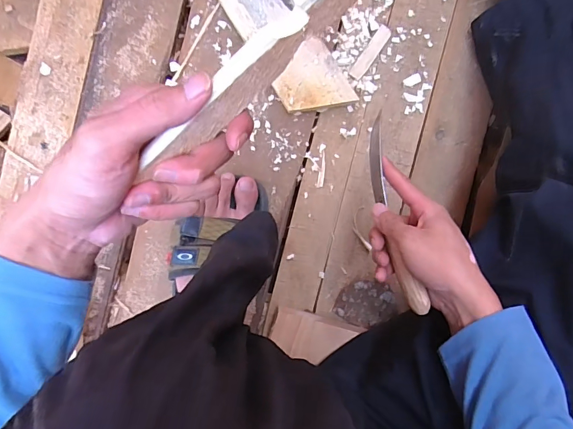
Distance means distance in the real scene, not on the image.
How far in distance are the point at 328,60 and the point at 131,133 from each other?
38.4 cm

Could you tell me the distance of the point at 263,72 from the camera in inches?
9.03

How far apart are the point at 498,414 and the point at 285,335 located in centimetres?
27.4

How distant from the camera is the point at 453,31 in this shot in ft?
1.82

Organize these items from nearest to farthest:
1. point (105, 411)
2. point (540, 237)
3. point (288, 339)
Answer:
point (105, 411), point (540, 237), point (288, 339)

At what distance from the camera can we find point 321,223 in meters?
0.56

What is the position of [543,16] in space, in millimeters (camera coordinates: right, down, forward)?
(303, -235, 455)

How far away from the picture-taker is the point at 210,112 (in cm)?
23.3

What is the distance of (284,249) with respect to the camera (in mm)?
565

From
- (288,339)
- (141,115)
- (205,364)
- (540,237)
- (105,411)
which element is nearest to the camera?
(105,411)

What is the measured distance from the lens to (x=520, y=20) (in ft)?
1.56

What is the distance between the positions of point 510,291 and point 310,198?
27.7 cm

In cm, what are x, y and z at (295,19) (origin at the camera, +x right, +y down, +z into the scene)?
(0.5, -10.1, 20.9)

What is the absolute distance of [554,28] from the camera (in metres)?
0.44

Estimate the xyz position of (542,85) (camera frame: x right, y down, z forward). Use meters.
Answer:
(0.274, -0.138, 0.412)

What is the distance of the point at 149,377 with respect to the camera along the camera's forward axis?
0.14 metres

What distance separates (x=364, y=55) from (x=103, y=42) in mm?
336

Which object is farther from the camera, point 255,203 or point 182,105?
point 255,203

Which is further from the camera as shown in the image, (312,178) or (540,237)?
(312,178)

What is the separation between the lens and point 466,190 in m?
0.57

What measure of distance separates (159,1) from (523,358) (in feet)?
1.87

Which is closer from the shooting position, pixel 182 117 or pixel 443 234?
pixel 182 117

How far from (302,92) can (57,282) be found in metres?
0.37
